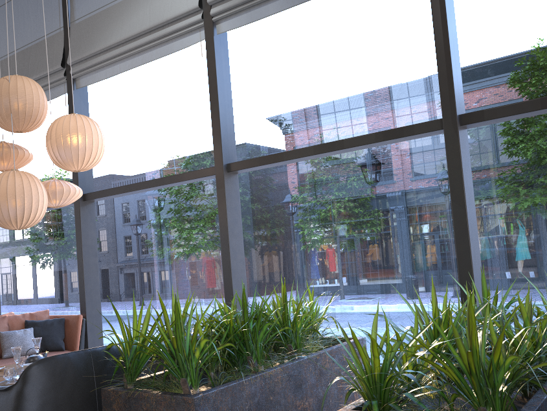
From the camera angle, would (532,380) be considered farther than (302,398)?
No

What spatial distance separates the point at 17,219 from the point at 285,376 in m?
2.48

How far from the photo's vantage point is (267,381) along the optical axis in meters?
3.20

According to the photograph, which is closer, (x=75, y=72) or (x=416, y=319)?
(x=416, y=319)

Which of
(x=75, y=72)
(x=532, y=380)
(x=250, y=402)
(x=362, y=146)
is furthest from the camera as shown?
(x=75, y=72)

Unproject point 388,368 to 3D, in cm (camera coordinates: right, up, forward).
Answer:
(47, -67, 234)

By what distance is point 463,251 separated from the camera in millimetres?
3811

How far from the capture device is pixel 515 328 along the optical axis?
107 inches

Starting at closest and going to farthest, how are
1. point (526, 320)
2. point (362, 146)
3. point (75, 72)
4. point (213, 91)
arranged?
1. point (526, 320)
2. point (362, 146)
3. point (213, 91)
4. point (75, 72)

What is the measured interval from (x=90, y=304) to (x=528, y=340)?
4.85 meters

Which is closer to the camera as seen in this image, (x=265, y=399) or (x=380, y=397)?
(x=380, y=397)

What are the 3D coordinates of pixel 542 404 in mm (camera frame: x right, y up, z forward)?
(1038, -765, 2192)

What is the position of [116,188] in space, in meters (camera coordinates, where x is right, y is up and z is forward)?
(-1.63, 0.17, 5.96)

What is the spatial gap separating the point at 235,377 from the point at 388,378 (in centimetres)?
122

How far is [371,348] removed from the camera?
2.42m

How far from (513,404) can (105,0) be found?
5.53 metres

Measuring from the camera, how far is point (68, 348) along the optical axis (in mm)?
6014

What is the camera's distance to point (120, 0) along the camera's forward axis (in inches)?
233

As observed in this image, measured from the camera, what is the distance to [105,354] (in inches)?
131

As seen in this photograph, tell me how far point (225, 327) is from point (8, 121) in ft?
8.83

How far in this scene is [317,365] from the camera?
3.64 metres

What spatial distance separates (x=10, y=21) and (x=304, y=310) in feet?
17.9

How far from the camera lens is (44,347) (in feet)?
19.3
